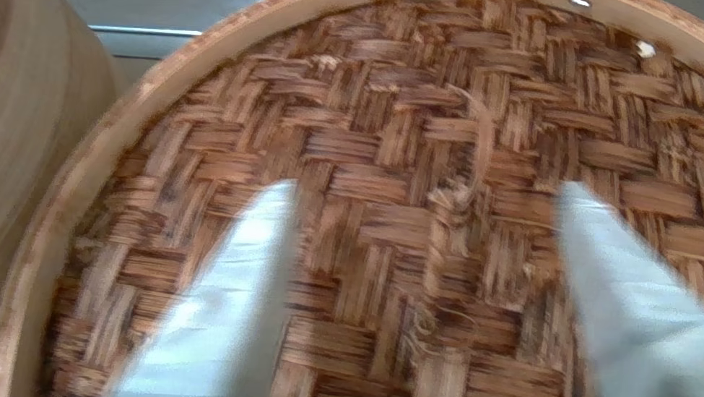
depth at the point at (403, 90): 18cm
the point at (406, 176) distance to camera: 17cm
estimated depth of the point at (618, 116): 16cm
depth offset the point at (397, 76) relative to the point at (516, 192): 3cm
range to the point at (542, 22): 19cm
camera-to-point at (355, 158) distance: 17cm
